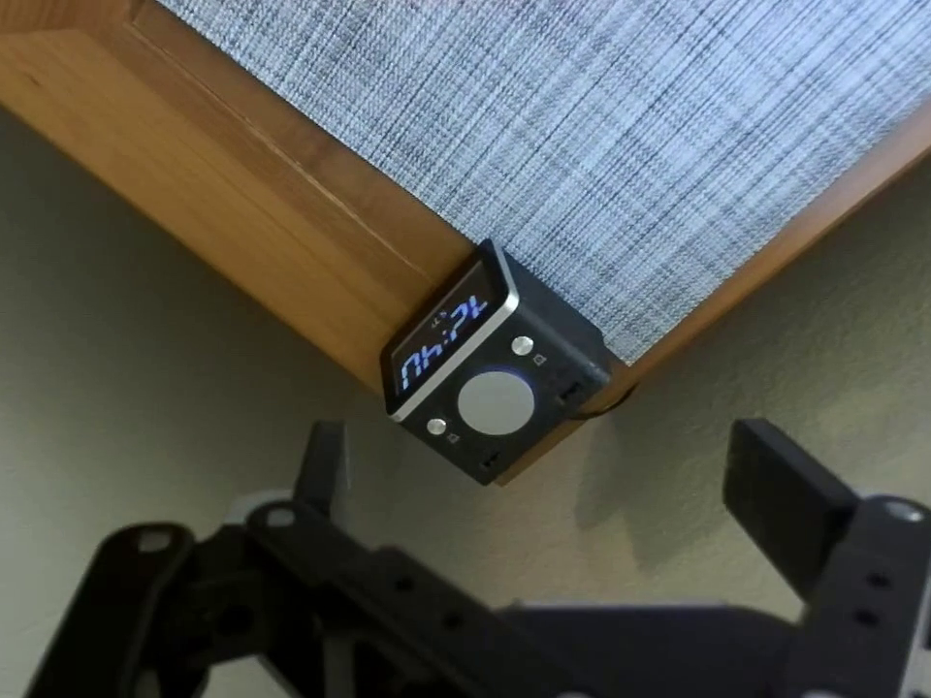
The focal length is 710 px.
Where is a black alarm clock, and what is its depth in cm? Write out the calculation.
Location: (498, 360)
Edge pixels: (425, 442), (559, 295)
Apparent size = √((559 − 425)² + (442 − 295)²) = 199 px
True size ≈ 10.5 cm
Depth = focal length × true size / apparent size = 710 × 10.5 / 199 = 37.5 cm
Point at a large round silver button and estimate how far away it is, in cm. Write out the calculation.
Location: (494, 398)
Edge pixels: (458, 403), (533, 403)
Apparent size = 533 − 458 = 75 px
True size ≈ 3.8 cm
Depth = focal length × true size / apparent size = 710 × 3.8 / 75 = 36.0 cm
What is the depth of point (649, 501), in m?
0.472
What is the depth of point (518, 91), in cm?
35.2
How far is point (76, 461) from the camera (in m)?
0.552
